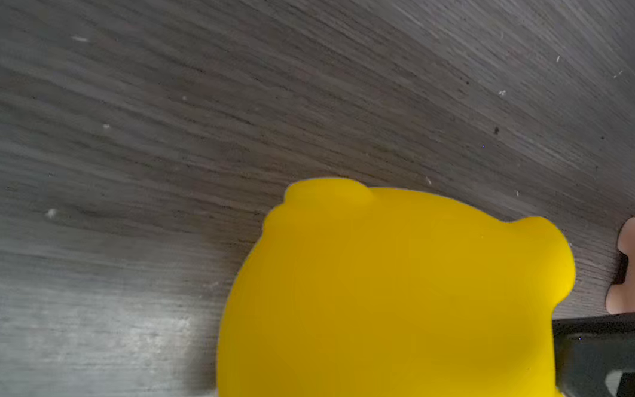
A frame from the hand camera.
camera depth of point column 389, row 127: 168 mm.
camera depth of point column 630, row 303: 235 mm.
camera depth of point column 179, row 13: 137 mm.
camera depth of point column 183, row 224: 150 mm.
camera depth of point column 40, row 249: 139 mm.
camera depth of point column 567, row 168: 212 mm.
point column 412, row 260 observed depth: 87 mm.
